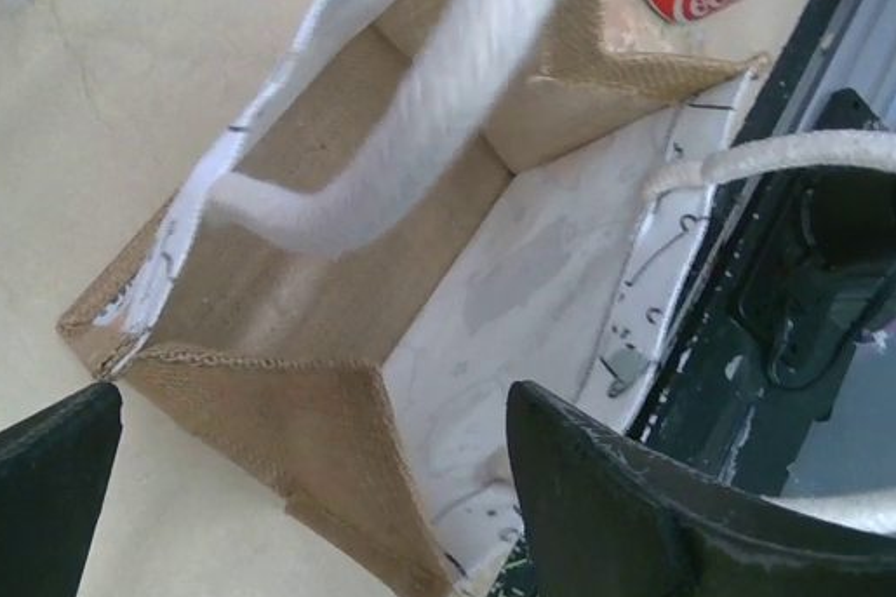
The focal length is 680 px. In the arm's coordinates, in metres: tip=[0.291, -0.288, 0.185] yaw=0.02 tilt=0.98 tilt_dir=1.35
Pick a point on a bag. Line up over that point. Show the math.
Bag: pixel (350, 380)
Spot straight below the gripper: (196, 375)
Gap right in the image ≈ 0.017 m
Gap up in the image ≈ 0.003 m
Image right, in the arm's axes = (cos(yaw), sin(yaw)) = (cos(0.02), sin(0.02)) = (1.000, 0.020)
Image up, in the arm's axes = (-sin(yaw), cos(yaw)) = (-0.020, 1.000)
Move = gap right × image right + gap up × image up = 0.017 × (1.000, 0.020) + 0.003 × (-0.020, 1.000) = (0.017, 0.003) m
Target = tip + move = (0.291, -0.288) + (0.017, 0.003) = (0.308, -0.285) m
Length of the move = √(0.017² + 0.003²) = 0.017 m
Already lined up (within 0.02 m)? 0.017 < 0.02, so yes
